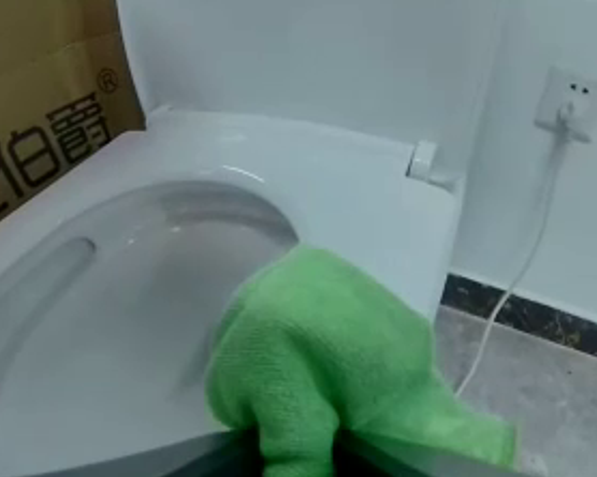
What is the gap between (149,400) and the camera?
306mm

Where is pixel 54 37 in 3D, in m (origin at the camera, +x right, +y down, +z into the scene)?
(-0.296, -0.255, 0.317)

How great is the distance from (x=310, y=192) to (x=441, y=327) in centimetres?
51.4

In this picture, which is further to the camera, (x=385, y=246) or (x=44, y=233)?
(x=44, y=233)

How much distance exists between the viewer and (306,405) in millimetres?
93

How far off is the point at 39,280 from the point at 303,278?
29.1 centimetres

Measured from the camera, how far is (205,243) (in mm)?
375

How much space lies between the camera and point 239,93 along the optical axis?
305mm

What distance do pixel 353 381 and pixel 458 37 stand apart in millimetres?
227

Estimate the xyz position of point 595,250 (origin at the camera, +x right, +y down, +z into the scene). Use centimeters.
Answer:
(50.6, 0.7, 44.0)

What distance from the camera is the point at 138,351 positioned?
330 millimetres

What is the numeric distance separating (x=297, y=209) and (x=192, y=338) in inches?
9.49

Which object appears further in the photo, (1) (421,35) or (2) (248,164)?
(2) (248,164)

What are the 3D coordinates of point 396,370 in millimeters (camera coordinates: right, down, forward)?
(33, 44, 102)

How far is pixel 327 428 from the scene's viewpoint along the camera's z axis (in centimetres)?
9.2

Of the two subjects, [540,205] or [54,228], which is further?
[540,205]

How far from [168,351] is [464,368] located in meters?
0.523

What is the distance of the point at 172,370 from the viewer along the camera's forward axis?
34.5cm

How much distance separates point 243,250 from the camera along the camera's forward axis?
1.195 ft

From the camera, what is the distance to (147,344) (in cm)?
33.9

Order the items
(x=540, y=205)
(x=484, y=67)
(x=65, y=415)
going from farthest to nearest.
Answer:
(x=540, y=205) > (x=65, y=415) > (x=484, y=67)

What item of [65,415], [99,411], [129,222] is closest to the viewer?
[65,415]

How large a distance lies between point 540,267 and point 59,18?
2.697ft
